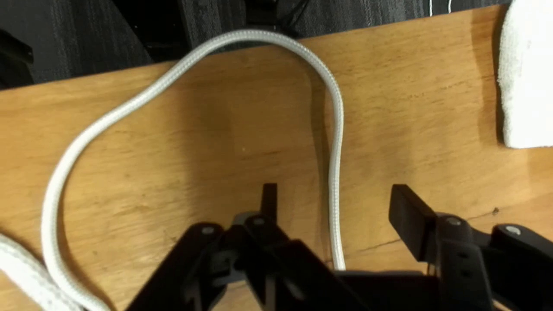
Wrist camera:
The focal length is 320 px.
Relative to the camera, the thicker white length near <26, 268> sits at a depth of 6.8 inches.
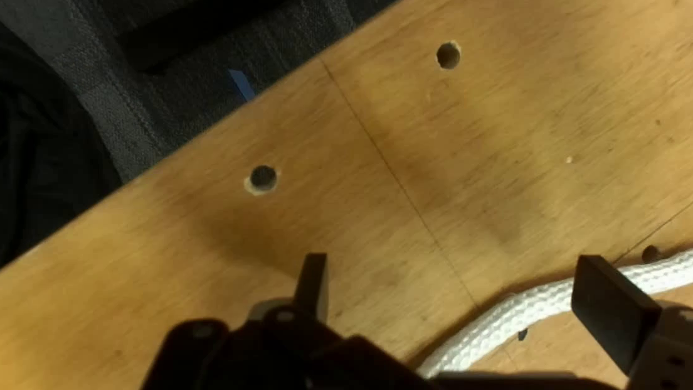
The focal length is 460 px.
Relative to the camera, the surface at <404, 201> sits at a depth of 7.0 inches.
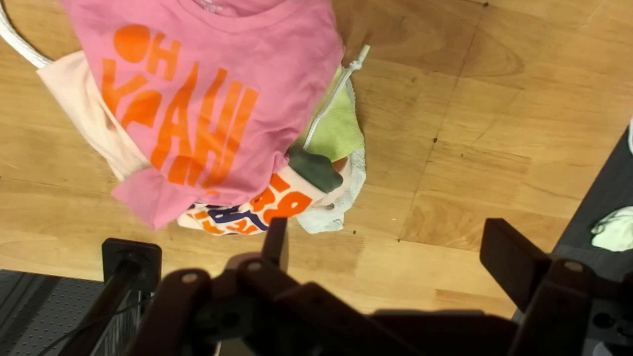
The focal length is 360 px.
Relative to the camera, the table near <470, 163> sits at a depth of 18.3 inches.
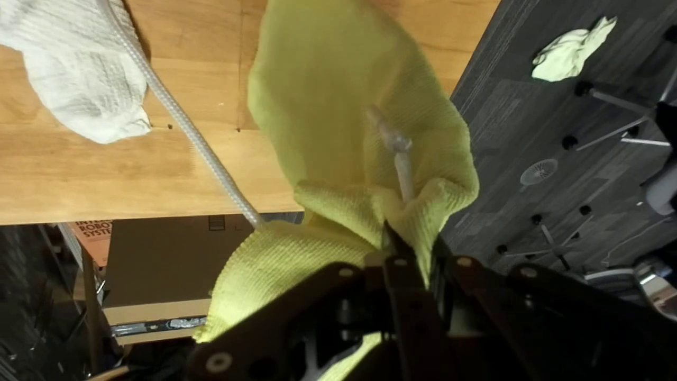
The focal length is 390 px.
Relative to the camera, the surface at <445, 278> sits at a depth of 5.3 inches.
